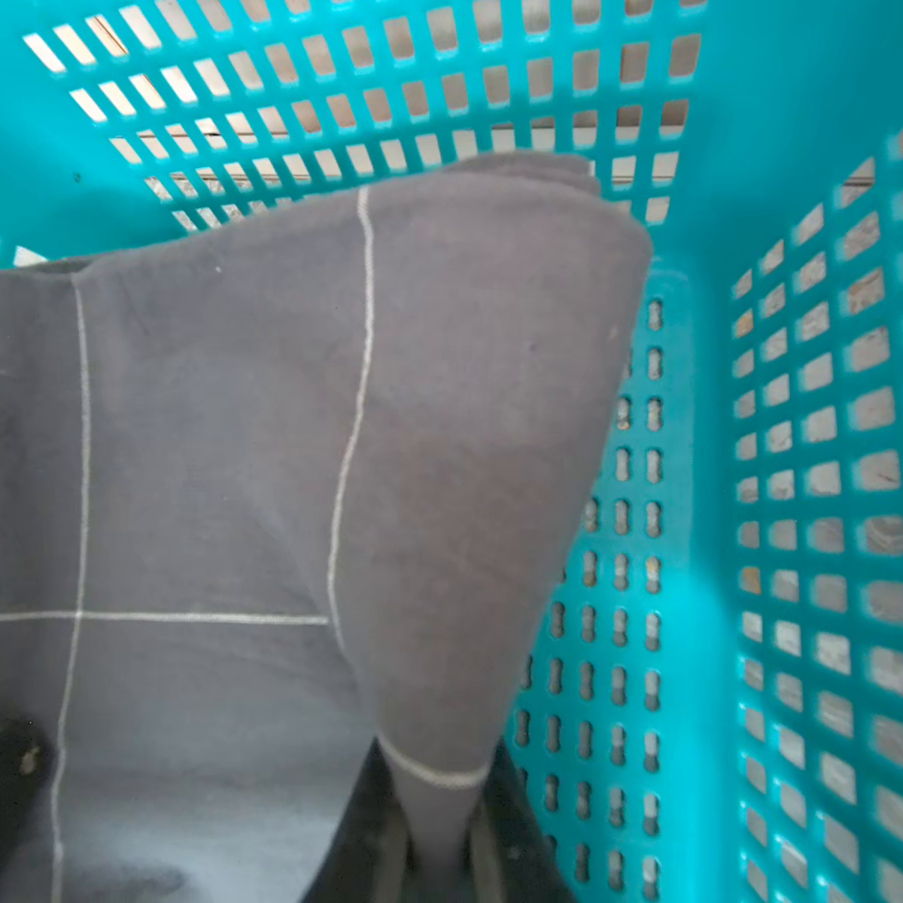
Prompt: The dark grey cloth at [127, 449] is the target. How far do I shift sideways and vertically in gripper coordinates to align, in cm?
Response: 7 centimetres to the left, then 4 centimetres up.

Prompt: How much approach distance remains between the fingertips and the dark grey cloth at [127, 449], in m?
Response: 0.03 metres.

